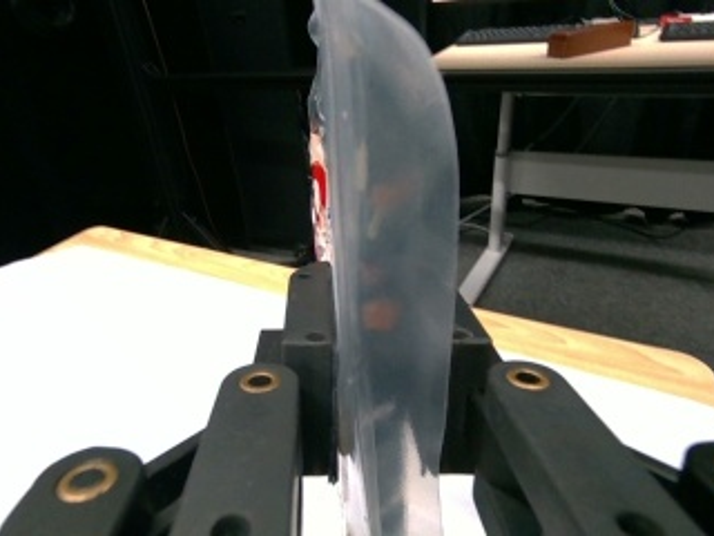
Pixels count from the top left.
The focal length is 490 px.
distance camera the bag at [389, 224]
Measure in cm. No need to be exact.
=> It's roughly 7 cm from the lens.
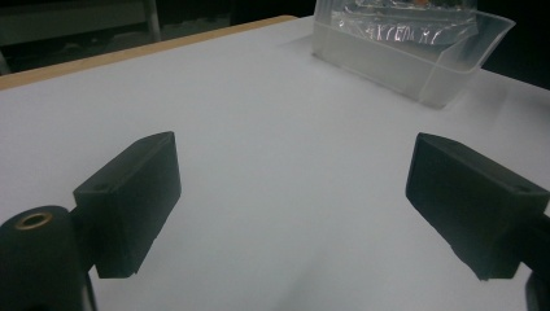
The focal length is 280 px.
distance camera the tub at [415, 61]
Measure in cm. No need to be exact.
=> It's roughly 34 cm from the lens.
